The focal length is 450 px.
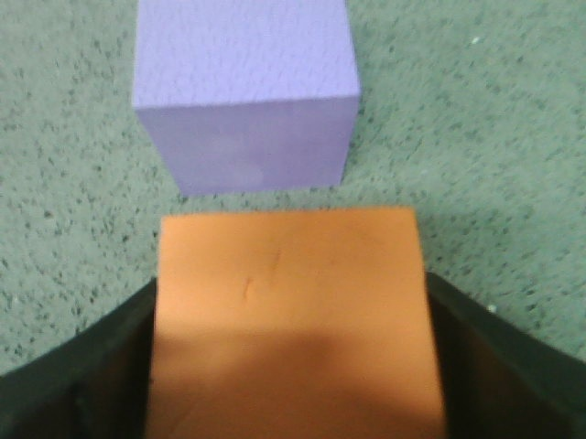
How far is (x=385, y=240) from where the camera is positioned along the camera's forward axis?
0.334 feet

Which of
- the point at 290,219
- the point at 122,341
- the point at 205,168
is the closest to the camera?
the point at 122,341

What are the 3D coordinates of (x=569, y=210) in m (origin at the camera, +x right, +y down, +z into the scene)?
(0.103, 0.004, 0.169)

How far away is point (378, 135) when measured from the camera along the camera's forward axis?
18.2cm

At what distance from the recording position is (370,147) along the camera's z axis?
18.0 centimetres

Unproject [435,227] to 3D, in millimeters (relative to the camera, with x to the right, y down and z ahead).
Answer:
(52, 10, 167)

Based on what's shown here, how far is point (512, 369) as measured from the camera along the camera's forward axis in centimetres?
7.3

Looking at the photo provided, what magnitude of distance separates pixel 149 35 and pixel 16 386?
0.095 metres

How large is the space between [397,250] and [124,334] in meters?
0.059

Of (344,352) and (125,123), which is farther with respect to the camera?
(125,123)

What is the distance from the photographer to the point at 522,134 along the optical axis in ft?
0.600

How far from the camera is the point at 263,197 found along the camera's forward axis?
0.171 m

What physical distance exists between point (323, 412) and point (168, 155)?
8.9cm

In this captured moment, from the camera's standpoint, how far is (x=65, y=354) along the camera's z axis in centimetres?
7.5

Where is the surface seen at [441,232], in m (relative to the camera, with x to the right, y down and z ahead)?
(0.054, 0.012, 0.166)

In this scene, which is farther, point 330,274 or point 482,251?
point 482,251

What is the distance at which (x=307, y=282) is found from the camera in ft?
0.320

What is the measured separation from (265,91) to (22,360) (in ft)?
0.390

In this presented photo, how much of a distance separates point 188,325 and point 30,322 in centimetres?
9.1

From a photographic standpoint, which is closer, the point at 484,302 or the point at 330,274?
the point at 330,274

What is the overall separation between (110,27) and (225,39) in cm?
10.7

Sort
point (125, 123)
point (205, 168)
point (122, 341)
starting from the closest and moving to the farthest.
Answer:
point (122, 341) < point (205, 168) < point (125, 123)

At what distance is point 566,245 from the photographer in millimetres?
164
